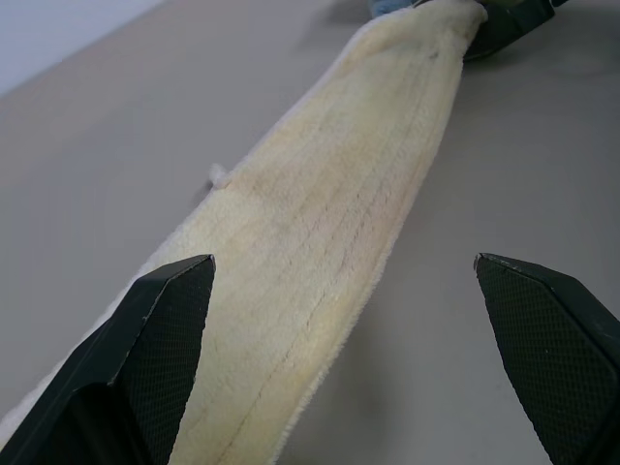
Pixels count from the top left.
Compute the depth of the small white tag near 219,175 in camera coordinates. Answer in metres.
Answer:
0.248 m
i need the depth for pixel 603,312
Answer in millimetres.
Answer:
68 mm
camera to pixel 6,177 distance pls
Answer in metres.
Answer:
0.308 m
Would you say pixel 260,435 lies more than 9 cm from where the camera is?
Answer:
Yes
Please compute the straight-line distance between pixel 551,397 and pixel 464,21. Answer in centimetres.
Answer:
29.2 cm
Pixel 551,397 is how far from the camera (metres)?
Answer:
0.072 m
